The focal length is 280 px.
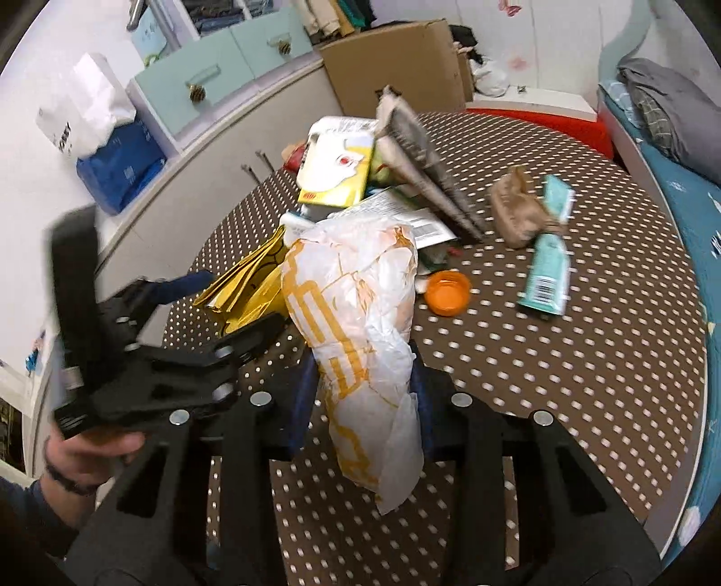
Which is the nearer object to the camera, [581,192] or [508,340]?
[508,340]

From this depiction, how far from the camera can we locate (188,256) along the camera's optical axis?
61.2 cm

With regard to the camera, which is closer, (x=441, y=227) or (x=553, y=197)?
(x=441, y=227)

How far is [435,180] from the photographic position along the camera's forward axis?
6.51 inches

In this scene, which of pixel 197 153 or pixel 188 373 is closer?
pixel 188 373

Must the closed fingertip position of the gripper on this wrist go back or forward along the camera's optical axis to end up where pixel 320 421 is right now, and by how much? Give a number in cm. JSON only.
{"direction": "forward", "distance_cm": 4.4}

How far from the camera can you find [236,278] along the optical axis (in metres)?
0.17

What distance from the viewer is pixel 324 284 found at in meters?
0.10

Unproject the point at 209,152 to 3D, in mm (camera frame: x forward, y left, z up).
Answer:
(596, 402, 328)

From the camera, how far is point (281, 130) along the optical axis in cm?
78.7

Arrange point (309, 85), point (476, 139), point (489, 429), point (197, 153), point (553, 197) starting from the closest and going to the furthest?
point (489, 429)
point (553, 197)
point (476, 139)
point (197, 153)
point (309, 85)

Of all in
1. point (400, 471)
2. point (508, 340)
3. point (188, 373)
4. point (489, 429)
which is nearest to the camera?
point (489, 429)

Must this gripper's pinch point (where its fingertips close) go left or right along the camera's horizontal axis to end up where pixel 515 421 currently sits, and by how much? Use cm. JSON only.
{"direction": "right", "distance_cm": 4.6}

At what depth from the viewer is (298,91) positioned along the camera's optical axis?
79.9 cm

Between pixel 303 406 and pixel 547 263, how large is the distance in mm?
181

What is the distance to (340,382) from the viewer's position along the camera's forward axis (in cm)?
9.8

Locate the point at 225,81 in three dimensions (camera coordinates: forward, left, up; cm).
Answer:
(63.6, 43.4, 61.9)

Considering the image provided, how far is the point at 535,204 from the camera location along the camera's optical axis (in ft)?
0.58

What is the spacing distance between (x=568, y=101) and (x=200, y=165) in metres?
1.61

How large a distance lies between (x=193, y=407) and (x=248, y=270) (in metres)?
0.10

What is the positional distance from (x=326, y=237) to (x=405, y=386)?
6.7 cm

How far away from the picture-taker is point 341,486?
0.463 feet

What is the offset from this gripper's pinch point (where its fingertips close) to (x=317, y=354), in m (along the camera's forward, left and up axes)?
(-0.025, 0.018, 0.007)

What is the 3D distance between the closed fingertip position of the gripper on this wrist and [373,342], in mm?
34

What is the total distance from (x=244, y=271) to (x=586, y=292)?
242 millimetres

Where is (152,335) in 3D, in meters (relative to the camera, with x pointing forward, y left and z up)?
(0.525, 0.510, -0.141)

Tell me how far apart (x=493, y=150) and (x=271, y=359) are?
0.32 m
